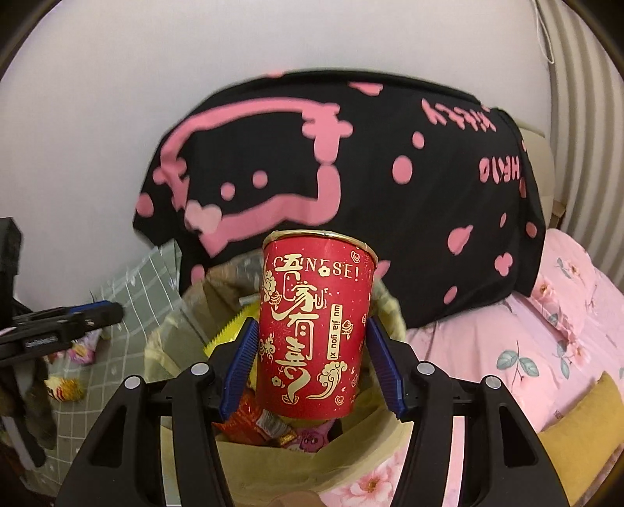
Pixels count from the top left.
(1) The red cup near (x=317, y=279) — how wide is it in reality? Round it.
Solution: 0.05m
